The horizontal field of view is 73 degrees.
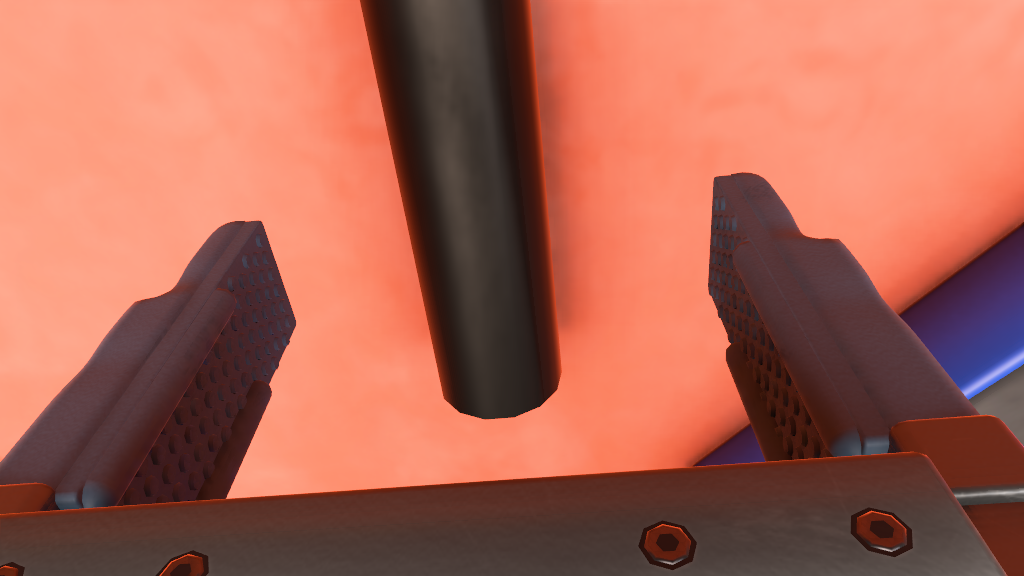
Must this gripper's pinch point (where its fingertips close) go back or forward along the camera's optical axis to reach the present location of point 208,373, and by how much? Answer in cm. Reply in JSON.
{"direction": "back", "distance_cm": 3.2}

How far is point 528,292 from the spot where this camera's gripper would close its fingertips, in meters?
0.10

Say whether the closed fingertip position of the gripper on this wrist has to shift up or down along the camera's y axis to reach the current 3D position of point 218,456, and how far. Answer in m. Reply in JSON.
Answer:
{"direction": "down", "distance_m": 0.037}

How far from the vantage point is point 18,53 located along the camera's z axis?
24.9cm

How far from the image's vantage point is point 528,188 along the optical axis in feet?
0.76

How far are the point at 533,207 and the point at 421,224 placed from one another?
3.8cm

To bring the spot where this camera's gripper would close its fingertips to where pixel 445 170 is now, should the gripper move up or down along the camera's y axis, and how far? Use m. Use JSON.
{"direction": "up", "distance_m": 0.029}

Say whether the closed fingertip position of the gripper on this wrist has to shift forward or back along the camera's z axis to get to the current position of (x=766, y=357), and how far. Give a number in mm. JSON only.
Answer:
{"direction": "back", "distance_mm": 39}

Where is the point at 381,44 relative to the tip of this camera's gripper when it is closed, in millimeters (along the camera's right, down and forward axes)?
(-34, -64, 50)

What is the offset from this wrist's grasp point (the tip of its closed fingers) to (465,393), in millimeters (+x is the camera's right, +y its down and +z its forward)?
(-13, 49, 118)

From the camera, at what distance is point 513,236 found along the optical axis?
234 millimetres

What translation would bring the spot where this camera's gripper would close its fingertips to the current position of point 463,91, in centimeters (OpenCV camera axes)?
(-1.0, -5.0, 5.0)

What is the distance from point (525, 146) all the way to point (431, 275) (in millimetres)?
57

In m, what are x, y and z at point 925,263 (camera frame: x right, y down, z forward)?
(0.174, -0.010, 0.293)

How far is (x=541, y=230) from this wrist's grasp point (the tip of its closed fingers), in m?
0.09

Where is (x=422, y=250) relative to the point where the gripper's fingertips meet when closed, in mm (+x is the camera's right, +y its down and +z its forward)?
(-26, -6, 88)

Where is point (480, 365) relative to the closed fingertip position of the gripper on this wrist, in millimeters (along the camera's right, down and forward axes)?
(-7, 36, 106)

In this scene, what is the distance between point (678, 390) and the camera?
333 millimetres

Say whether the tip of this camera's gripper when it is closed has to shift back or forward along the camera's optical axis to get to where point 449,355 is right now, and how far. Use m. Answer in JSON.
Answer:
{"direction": "forward", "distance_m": 0.110}

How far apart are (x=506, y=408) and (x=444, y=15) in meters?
0.15
